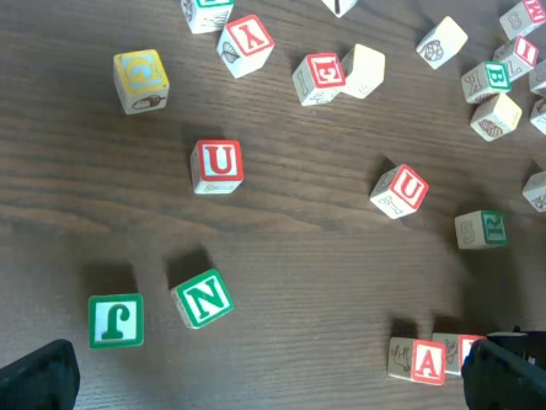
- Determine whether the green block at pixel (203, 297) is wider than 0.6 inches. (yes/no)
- yes
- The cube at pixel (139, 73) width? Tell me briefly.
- Looks like 1.4 inches.
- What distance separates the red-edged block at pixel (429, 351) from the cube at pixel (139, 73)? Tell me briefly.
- Around 11.4 inches, point to point.
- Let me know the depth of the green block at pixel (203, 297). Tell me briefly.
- Close to 9.9 inches.
